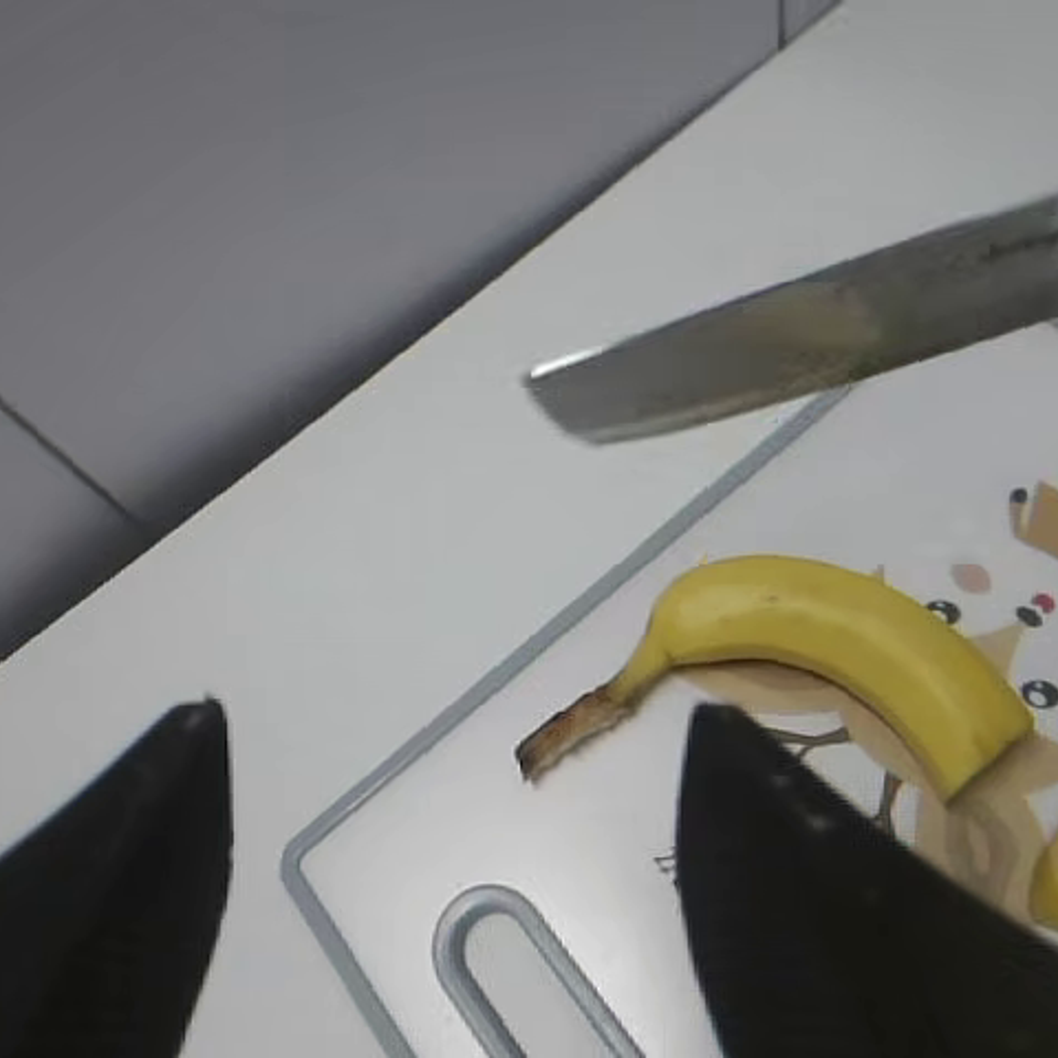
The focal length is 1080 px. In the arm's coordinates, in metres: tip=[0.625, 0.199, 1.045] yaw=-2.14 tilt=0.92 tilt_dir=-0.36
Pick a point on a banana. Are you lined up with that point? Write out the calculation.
Banana: at (867, 649)
Going straight down, the gripper lands at: (665, 1023)
Gap right in the picture ≈ 0.078 m
Gap up in the picture ≈ 0.105 m
Picture right, in the arm's axes = (cos(yaw), sin(yaw)) = (cos(-2.14), sin(-2.14)) = (-0.539, -0.842)
Picture up, in the arm's axes = (-sin(yaw), cos(yaw)) = (0.842, -0.539)
Move = gap right × picture right + gap up × picture up = 0.078 × (-0.539, -0.842) + 0.105 × (0.842, -0.539) = (0.046, -0.122) m
Target = tip + move = (0.625, 0.199) + (0.046, -0.122) = (0.671, 0.077) m
Distance to move = √(0.046² + (-0.122)²) = 0.130 m
Lined up (within 0.02 m)? 0.130 ≥ 0.02, so no
